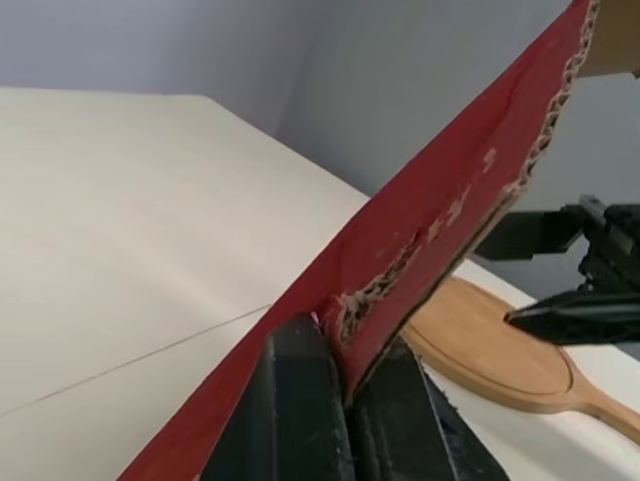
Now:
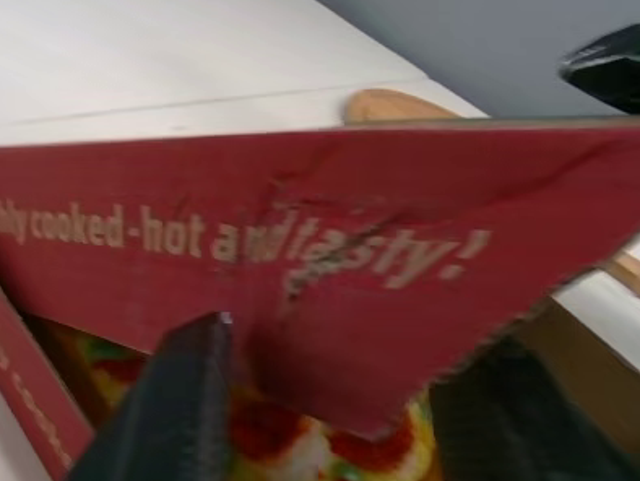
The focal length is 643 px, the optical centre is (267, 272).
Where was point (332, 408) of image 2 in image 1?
on the gripper
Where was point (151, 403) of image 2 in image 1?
on the gripper
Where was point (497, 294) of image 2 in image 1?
on the gripper
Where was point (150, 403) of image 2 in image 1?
on the gripper
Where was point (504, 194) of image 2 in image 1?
on the gripper
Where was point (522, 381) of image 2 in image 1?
on the gripper
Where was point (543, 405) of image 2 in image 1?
on the gripper
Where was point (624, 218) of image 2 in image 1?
on the gripper
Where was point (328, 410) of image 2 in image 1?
on the gripper
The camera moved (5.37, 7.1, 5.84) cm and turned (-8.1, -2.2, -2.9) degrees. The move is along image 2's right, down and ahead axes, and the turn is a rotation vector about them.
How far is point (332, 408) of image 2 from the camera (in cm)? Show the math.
Same point in image 1: it moves with the camera, so can't triangulate
Depth ~ 9.2 cm
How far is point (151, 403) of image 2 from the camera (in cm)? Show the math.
Same point in image 1: it moves with the camera, so can't triangulate
Depth ~ 7.3 cm
